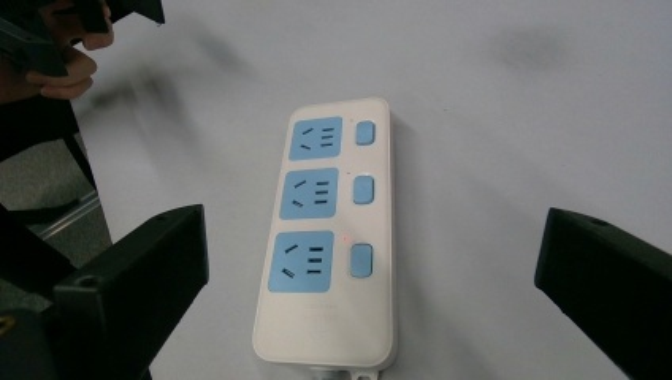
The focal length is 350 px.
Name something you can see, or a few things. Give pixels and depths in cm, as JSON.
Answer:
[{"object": "power strip", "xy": [330, 230], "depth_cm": 19.2}]

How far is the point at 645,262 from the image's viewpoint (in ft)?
0.213

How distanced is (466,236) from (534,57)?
0.157 metres

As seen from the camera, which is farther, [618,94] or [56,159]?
[56,159]

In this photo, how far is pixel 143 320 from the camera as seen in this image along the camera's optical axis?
6.7 centimetres

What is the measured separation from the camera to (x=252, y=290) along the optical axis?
0.712 ft

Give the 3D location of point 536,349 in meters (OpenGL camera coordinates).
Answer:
(0.097, -0.077, -0.165)

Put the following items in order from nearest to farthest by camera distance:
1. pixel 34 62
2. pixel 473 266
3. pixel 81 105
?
pixel 473 266 → pixel 34 62 → pixel 81 105

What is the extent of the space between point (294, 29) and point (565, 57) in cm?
24.6

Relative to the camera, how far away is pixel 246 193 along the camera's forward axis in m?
0.258

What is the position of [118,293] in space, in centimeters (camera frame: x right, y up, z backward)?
(-3.9, -1.9, -6.1)

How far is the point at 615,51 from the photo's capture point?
0.794ft

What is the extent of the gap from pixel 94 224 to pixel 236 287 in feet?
4.221

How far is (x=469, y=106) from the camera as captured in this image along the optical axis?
0.249m

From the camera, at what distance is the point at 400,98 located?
0.885 feet

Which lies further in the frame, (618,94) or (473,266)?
(618,94)

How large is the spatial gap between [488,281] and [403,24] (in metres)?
0.240

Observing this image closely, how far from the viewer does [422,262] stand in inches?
7.89
